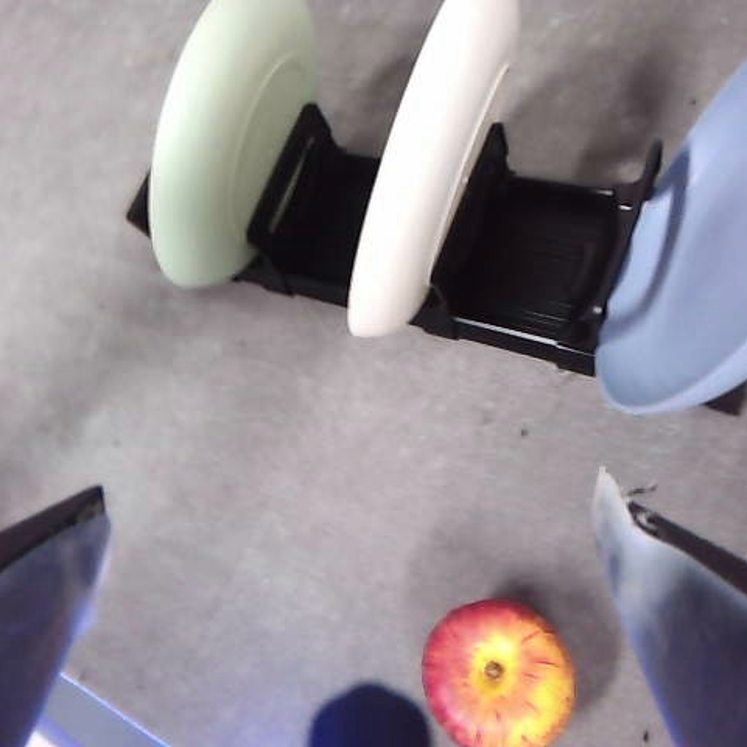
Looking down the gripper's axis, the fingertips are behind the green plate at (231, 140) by 12.3 inches.
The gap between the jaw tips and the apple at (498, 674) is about 2.8 inches.
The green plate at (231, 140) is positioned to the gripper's left.
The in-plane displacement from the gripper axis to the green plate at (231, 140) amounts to 2.9 inches to the left and 2.0 inches up.
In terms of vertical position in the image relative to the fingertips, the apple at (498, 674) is further down.
